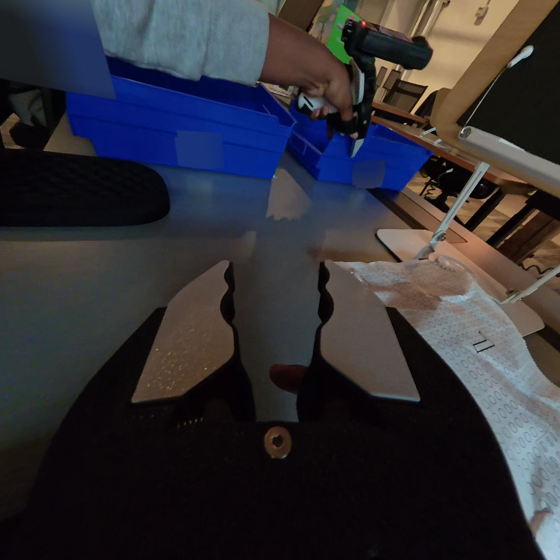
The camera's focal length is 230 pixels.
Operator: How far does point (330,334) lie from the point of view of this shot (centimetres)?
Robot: 7.9 centimetres
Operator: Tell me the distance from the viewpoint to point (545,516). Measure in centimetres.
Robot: 13.4 centimetres
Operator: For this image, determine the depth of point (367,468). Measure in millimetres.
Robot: 46 millimetres
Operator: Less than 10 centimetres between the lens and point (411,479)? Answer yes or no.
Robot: Yes
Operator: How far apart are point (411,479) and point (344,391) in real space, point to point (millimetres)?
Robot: 24 millimetres
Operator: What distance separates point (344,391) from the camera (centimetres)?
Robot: 6.7 centimetres
